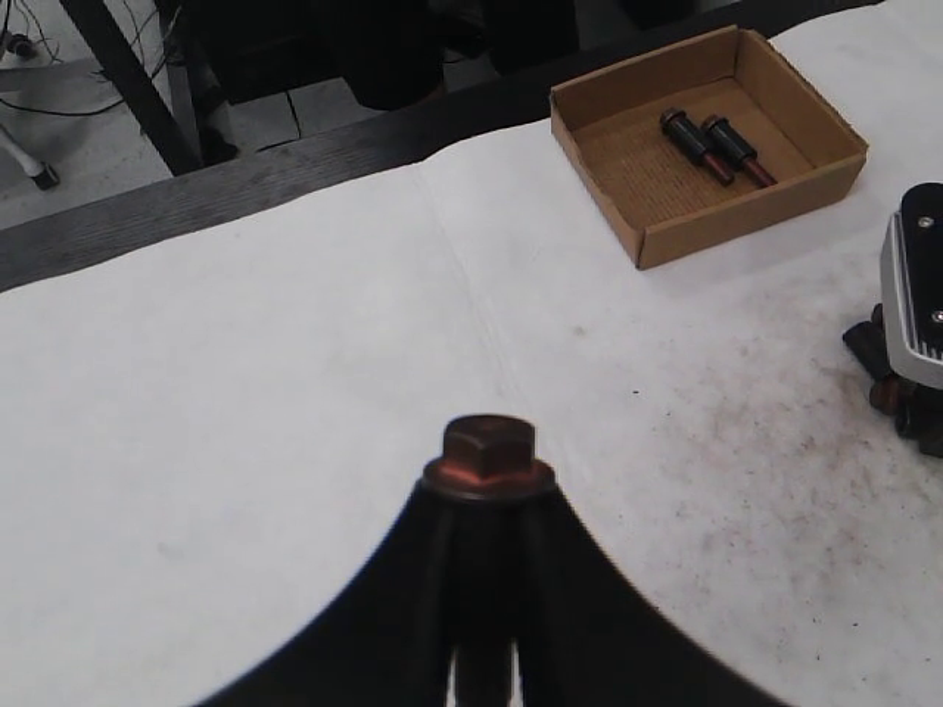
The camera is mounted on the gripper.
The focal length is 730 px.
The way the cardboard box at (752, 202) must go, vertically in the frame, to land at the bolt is down.
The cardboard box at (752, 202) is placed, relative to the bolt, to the right in this shot.
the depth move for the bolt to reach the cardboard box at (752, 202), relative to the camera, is farther
